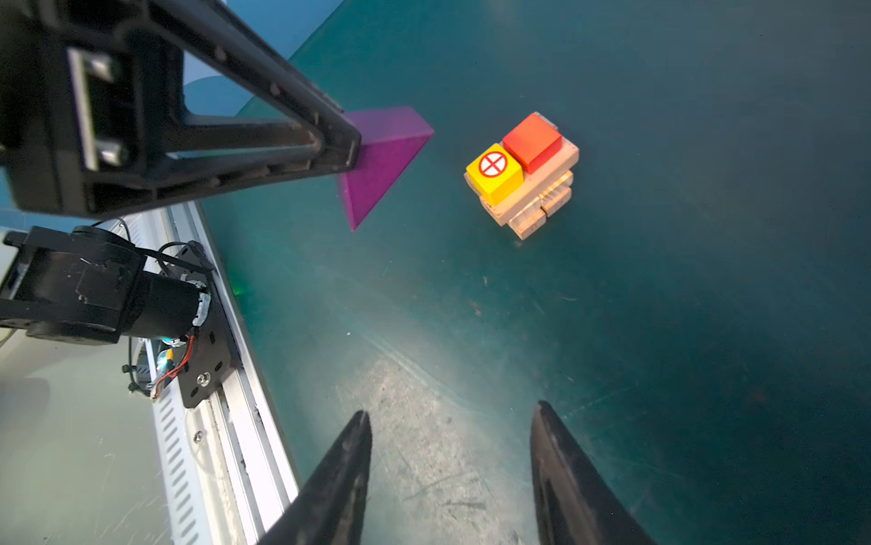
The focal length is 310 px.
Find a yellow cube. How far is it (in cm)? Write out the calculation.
Position in the image: (494, 171)
Edge pixels: (476, 189), (514, 159)
Span in the image = √((514 − 476)² + (189 − 159)²) = 48 px
Physical span ≈ 3.3 cm
Depth = focal length × physical span ÷ span in the image = 310 × 3.3 ÷ 48 = 21.3 cm
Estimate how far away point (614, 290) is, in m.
0.22
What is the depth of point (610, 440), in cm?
19.2
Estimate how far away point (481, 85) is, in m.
0.33
